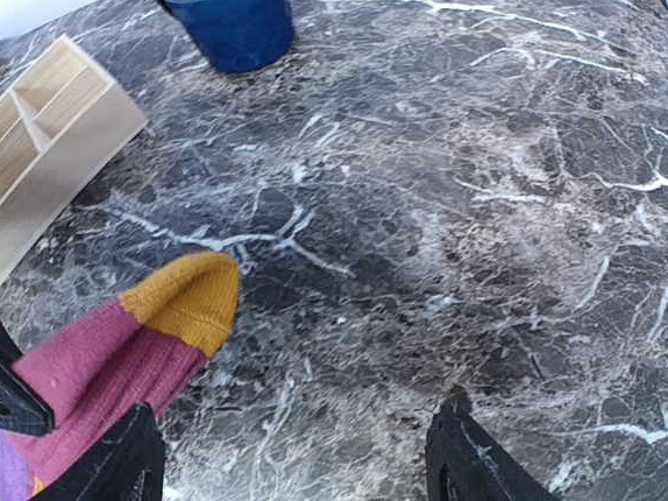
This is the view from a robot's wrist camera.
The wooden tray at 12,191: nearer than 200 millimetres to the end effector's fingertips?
no
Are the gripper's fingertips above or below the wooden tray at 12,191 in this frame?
below
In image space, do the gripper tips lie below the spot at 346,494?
no
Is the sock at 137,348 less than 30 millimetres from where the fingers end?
no
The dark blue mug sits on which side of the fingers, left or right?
left
